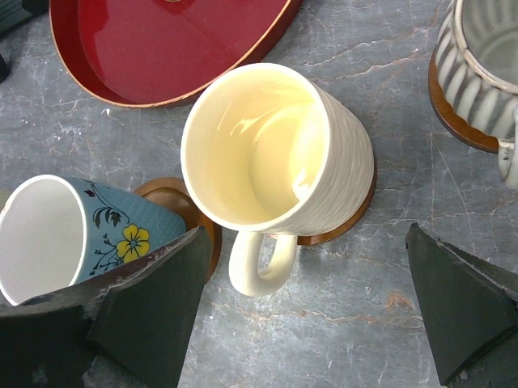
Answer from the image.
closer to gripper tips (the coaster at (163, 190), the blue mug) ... blue mug
